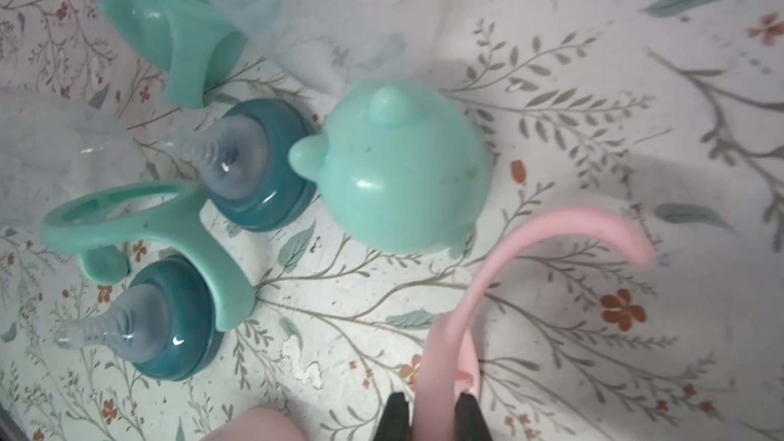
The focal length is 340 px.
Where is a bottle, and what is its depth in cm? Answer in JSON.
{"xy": [156, 325], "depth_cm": 18.4}
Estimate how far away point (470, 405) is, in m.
0.088
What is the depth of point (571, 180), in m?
0.137
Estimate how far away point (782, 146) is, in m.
0.113
